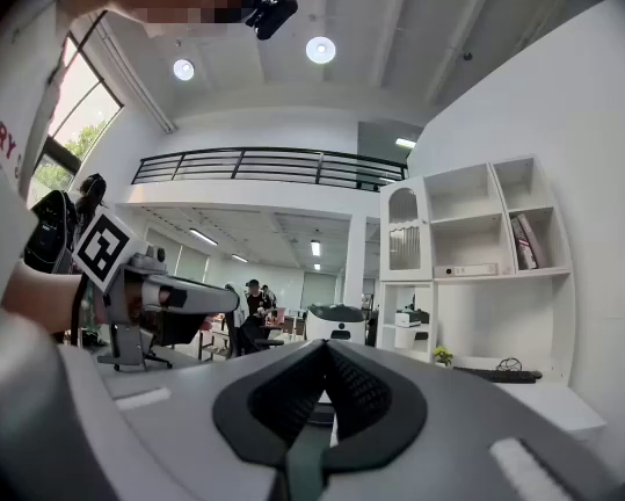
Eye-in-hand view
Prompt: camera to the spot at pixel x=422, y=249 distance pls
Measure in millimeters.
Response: 824 mm

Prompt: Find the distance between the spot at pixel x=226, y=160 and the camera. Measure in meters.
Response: 3.184 m

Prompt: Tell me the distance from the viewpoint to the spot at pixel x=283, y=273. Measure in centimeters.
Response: 641.7 cm

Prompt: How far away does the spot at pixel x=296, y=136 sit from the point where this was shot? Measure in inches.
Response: 128.0 in

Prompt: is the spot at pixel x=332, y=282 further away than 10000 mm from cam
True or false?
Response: false

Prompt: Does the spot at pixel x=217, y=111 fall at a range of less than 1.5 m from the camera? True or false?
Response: false

